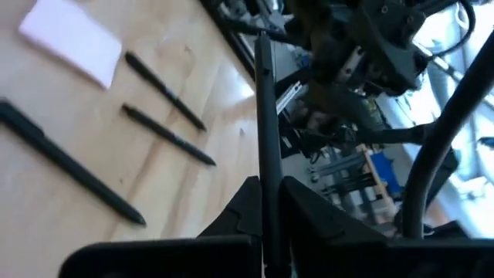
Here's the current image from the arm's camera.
[INFO] approach-axis distance from the jaw tips to the slim black pen @ <133, 60> (cm): 20.3
[INFO] left or right from the gripper to the slim black pen @ <133, 60>: left
